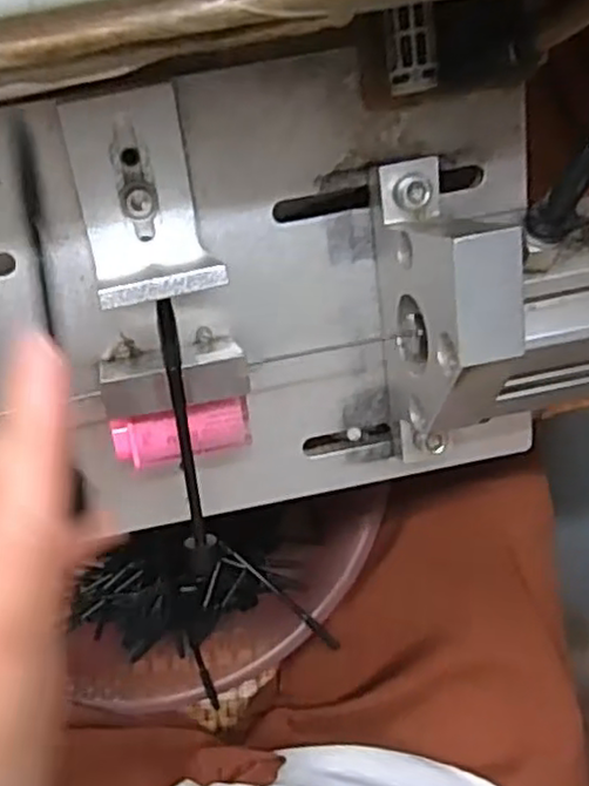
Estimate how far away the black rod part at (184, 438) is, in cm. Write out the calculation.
Opposite edges: (163, 299), (206, 577)
Real size ≈ 9.6 cm
Size in pixels = √((206 − 163)² + (577 − 299)²) = 281 px
Focal length ≈ 770 px
Distance = focal length × real size ÷ size in pixels = 770 × 9.6 ÷ 281 = 26.3 cm
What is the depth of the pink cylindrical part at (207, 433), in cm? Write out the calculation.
Opposite edges: (112, 448), (248, 422)
Real size ≈ 4.8 cm
Size in pixels = √((248 − 112)² + (448 − 422)²) = 138 px
Distance = focal length × real size ÷ size in pixels = 770 × 4.8 ÷ 138 = 26.8 cm
